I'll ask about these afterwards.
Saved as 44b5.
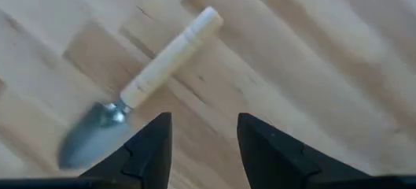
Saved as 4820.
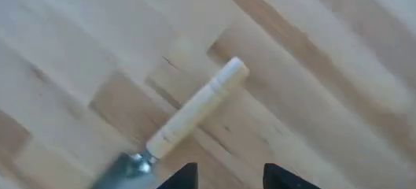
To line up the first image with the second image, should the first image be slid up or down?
down
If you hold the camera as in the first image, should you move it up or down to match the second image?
up
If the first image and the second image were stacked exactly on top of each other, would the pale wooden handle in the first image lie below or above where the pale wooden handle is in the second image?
above
